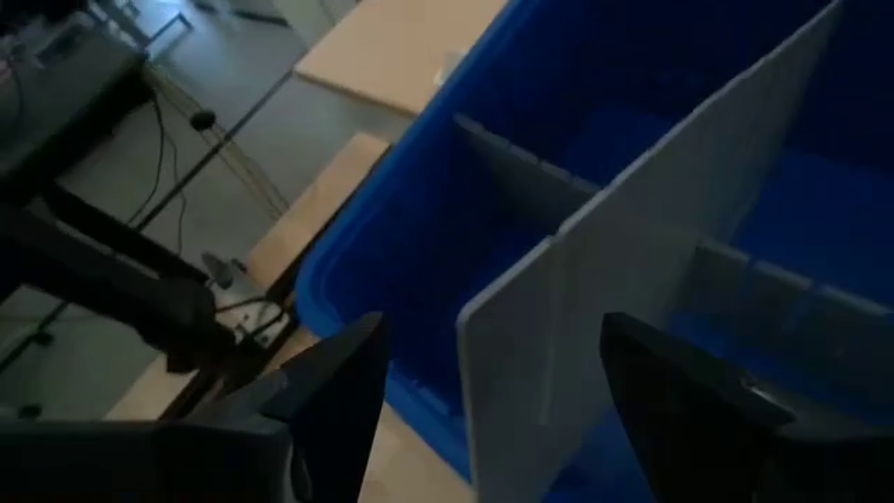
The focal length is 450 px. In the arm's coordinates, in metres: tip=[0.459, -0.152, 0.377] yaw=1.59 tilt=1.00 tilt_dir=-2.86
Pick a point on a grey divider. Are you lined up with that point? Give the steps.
Grey divider: at (548, 193)
Where the gripper would land, going straight down: (616, 488)
Gap right in the picture ≈ -0.003 m
Gap up in the picture ≈ 0.204 m
Picture right, in the arm's axes = (cos(yaw), sin(yaw)) = (cos(1.59), sin(1.59)) = (-0.019, 1.000)
Picture up, in the arm's axes = (-sin(yaw), cos(yaw)) = (-1.000, -0.019)
Move = gap right × picture right + gap up × picture up = -0.003 × (-0.019, 1.000) + 0.204 × (-1.000, -0.019) = (-0.204, -0.007) m
Goal = tip + move = (0.459, -0.152) + (-0.204, -0.007) = (0.255, -0.159) m
Distance to move = √((-0.204)² + (-0.007)²) = 0.204 m
Lined up (within 0.02 m)? 0.204 ≥ 0.02, so no
